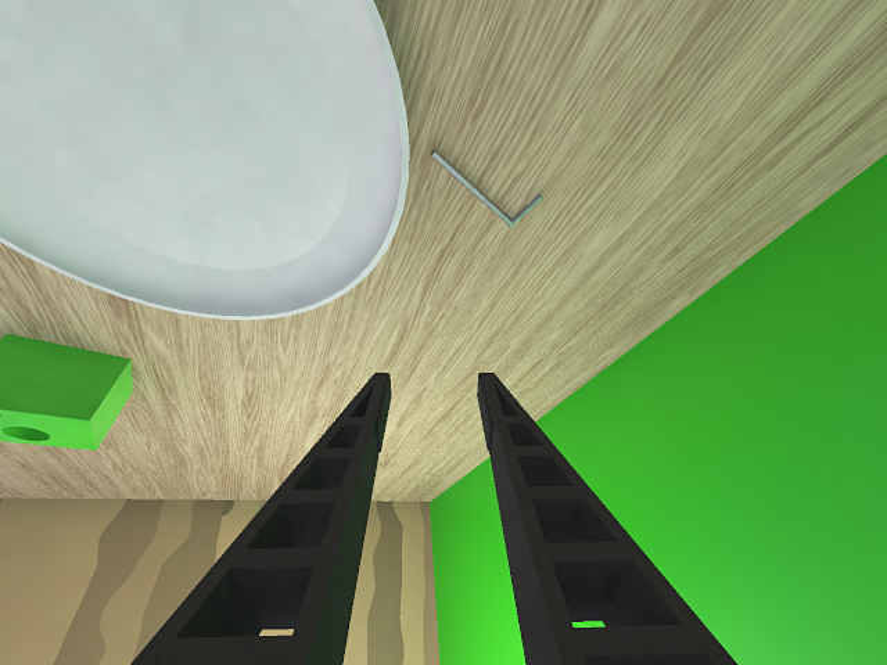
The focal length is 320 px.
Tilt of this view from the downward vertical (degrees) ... 49
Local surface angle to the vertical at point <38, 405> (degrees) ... 0
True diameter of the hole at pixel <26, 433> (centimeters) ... 3
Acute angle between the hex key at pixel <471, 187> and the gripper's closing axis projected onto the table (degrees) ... 41
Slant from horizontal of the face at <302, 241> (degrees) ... 0
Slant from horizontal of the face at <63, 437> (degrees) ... 0
